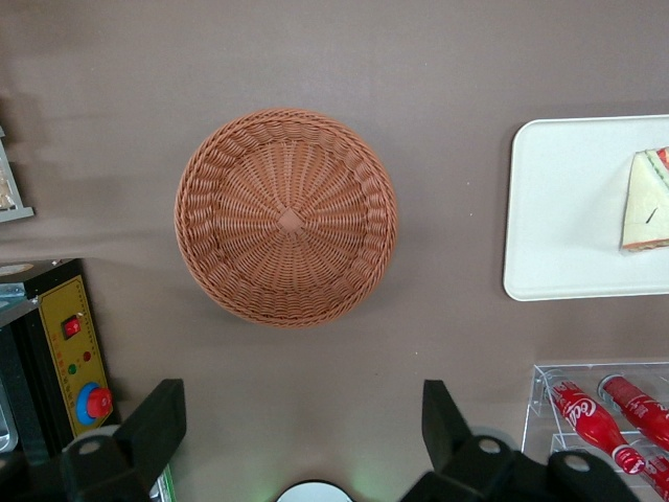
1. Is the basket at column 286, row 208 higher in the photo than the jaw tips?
Yes.
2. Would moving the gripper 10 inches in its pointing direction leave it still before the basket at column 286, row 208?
Yes.
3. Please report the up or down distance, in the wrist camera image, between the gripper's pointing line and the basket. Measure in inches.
2.0 inches up.
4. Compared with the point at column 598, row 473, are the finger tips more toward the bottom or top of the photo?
Top.
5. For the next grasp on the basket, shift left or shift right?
Left.
